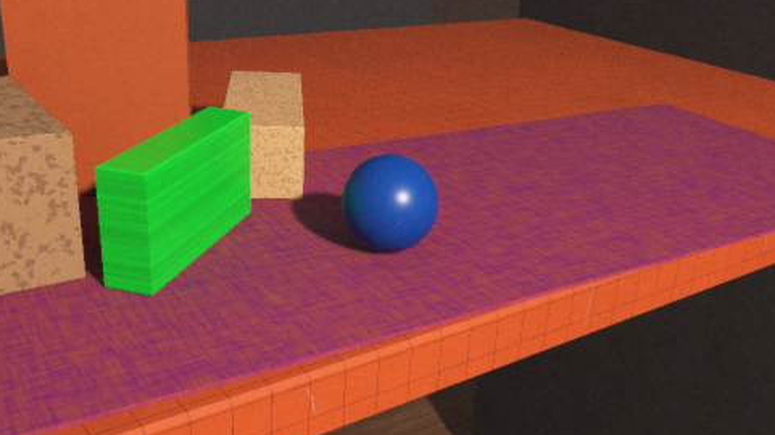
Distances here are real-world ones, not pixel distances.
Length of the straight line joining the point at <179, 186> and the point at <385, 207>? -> 8.3 cm
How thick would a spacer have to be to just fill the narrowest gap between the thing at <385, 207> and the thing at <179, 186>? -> 5.0 cm
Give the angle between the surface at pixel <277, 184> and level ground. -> 90 deg
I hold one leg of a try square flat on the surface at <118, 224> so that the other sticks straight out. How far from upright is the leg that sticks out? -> 90 deg
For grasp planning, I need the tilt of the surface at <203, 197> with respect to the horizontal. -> 90 deg
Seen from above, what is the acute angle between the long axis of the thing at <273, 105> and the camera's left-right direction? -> 84 deg
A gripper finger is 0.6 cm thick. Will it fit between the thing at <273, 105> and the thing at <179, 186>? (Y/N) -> Y
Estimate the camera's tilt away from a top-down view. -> 68 deg
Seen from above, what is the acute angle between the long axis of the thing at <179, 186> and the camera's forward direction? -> 14 deg
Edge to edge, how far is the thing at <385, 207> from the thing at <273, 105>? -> 4.6 cm
